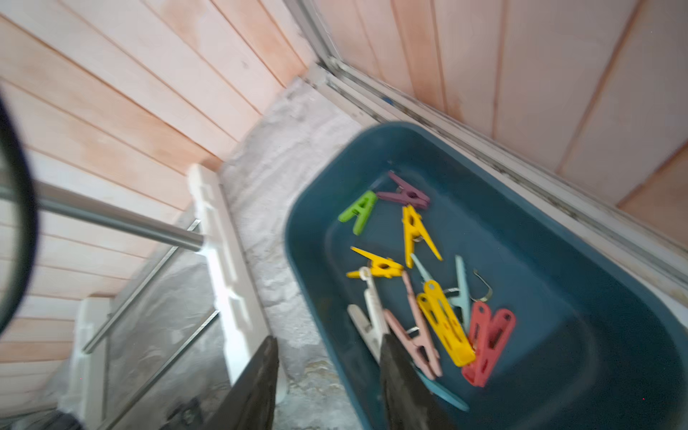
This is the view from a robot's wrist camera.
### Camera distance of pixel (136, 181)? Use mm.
427 mm from the camera.

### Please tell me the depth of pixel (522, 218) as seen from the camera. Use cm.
Close to 15.8 cm.

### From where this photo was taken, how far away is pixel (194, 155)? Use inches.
That's 17.5 in.

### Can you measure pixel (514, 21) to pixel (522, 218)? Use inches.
Roughly 4.9 in in a straight line.

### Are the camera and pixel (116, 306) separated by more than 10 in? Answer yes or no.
Yes.

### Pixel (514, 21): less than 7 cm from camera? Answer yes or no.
No.

